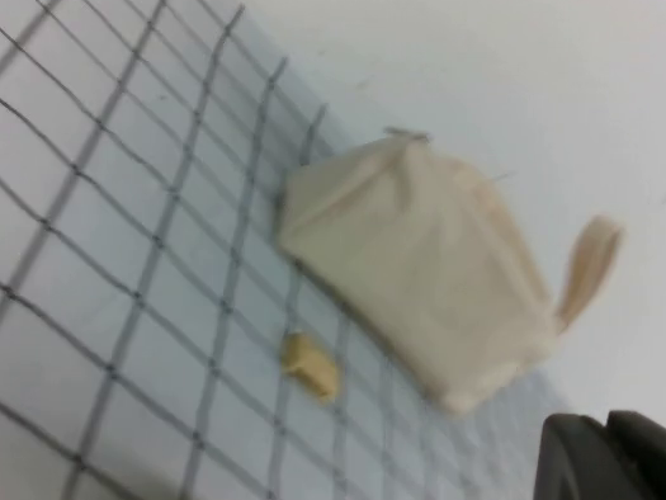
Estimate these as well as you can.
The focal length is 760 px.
Operator: Would the point at (126, 184) be farther from the viewpoint than the pouch near (419, 267)? Yes or no?
Robot: no
Operator: How much distance lies between the pouch near (419, 267) and the eraser near (311, 367), point to point?
Robot: 9.6 cm
Operator: Which is the far one, the point at (381, 460) or the point at (133, 373)?
Robot: the point at (381, 460)
